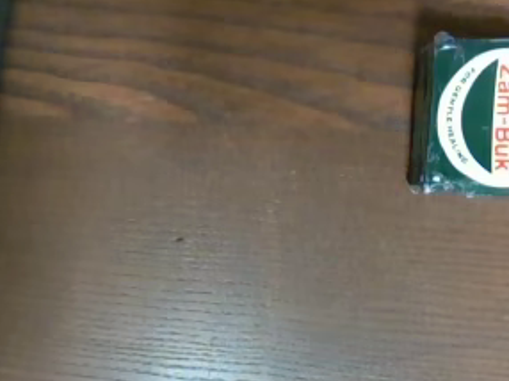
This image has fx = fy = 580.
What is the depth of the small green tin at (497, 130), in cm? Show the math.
Actual span ≈ 6.2 cm
Edges: (494, 194), (503, 40)
Span in pixels = √((503 − 494)² + (194 − 40)²) = 154 px
Depth = focal length × actual span ÷ span in pixels = 580 × 6.2 ÷ 154 = 23.4 cm
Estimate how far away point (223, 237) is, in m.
0.270
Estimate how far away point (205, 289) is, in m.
0.273
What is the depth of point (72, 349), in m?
0.280
